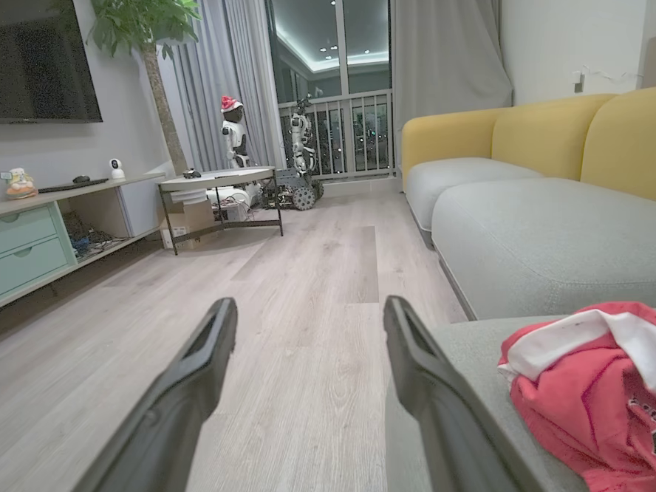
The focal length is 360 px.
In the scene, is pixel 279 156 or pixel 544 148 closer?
pixel 544 148

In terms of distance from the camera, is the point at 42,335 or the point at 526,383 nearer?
the point at 526,383

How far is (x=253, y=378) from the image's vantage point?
102.6 cm

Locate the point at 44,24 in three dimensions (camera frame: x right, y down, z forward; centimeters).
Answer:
(-158.7, -124.8, 193.4)

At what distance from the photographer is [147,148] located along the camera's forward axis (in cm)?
287.5

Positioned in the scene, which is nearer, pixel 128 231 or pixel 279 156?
pixel 128 231

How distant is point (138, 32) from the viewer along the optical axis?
2.558 m

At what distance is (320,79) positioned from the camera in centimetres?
388.4

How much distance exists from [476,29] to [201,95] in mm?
2588

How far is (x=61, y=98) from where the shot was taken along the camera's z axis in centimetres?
201.3

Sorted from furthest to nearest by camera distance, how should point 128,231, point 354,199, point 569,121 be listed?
point 354,199 > point 128,231 > point 569,121

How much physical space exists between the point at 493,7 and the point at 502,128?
152.0 centimetres

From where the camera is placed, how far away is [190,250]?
2396mm

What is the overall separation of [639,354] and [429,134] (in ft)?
9.021

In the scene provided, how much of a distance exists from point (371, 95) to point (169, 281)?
2.890 m

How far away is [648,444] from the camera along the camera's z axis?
22.9cm

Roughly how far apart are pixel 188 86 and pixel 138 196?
1.857 meters

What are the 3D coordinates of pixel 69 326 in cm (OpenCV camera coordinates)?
(-108.7, 33.8, 147.2)

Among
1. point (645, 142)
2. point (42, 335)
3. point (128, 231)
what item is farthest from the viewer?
point (128, 231)

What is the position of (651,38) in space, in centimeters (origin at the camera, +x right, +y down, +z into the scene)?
(137.5, -88.5, 158.8)

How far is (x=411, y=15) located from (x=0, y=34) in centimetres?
309.9

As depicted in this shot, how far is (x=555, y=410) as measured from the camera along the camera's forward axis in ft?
0.886

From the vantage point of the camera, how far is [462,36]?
3.301m
